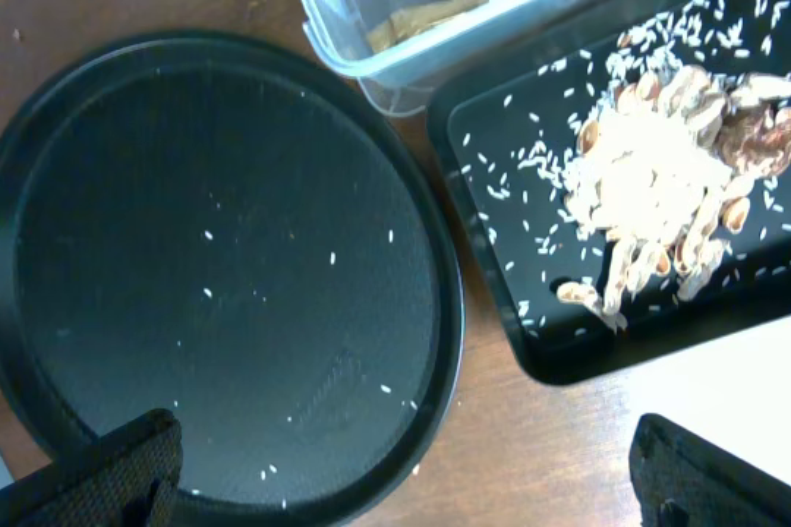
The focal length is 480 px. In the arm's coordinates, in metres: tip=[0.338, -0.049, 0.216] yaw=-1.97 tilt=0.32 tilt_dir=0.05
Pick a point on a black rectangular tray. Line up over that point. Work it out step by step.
Black rectangular tray: at (569, 350)
Where the gripper would land: (453, 271)
Error right in the image: about 0.075 m
Error up in the image: about -0.050 m
Image right, in the arm's axes = (cos(yaw), sin(yaw)) = (cos(-1.97), sin(-1.97)) = (-0.389, -0.921)
Image up, in the arm's axes = (-sin(yaw), cos(yaw)) = (0.921, -0.389)
Move = error right * image right + error up * image up = 0.075 * (-0.389, -0.921) + (-0.050) * (0.921, -0.389) = (-0.075, -0.050) m
Goal = tip + move = (0.338, -0.049) + (-0.075, -0.050) = (0.263, -0.099) m
Length of the move = sqrt((-0.075)^2 + (-0.050)^2) = 0.090 m
Lined up to begin with (within 0.02 m)? 0.090 >= 0.02, so no
